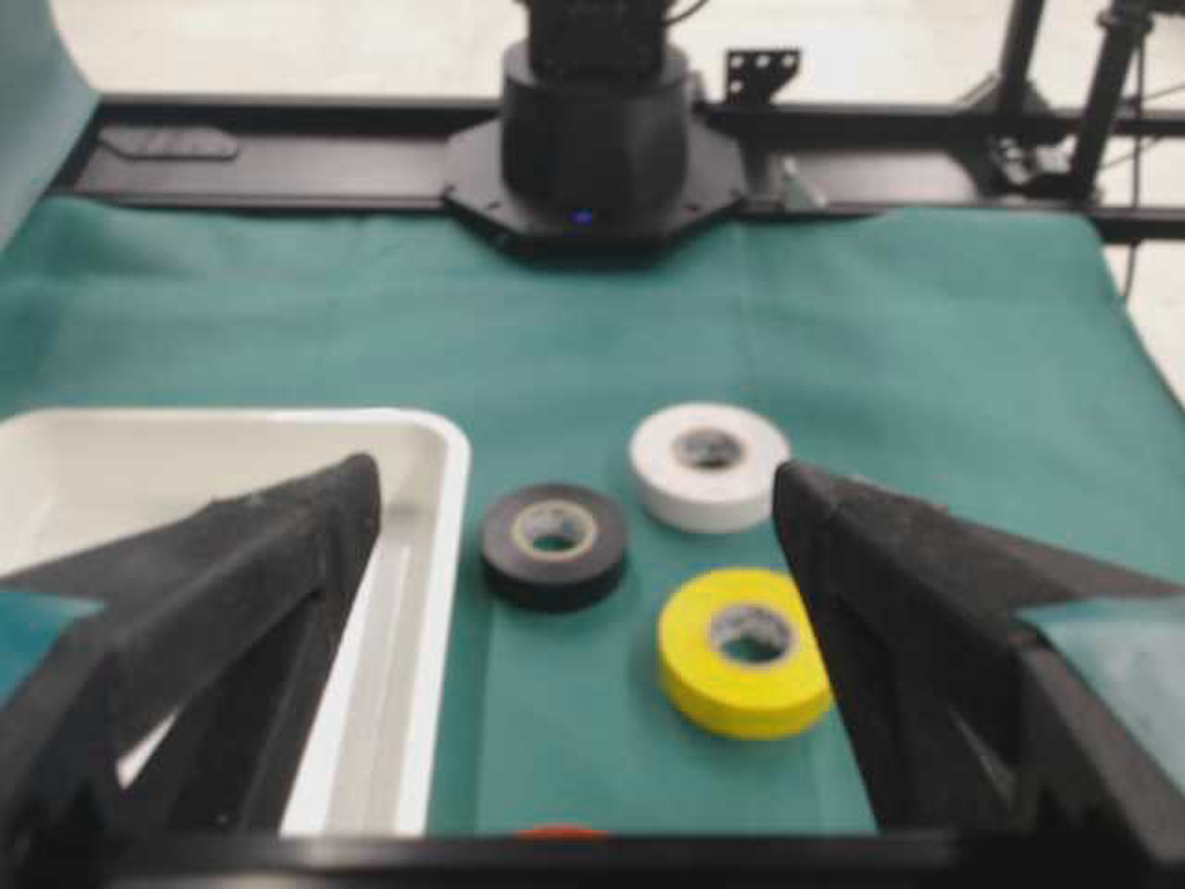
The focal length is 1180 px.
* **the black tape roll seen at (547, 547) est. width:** 6.3 cm.
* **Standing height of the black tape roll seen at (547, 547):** 1.8 cm.
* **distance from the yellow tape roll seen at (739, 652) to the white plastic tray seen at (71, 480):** 32.4 cm.
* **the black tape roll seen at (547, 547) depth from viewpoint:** 54.7 cm.
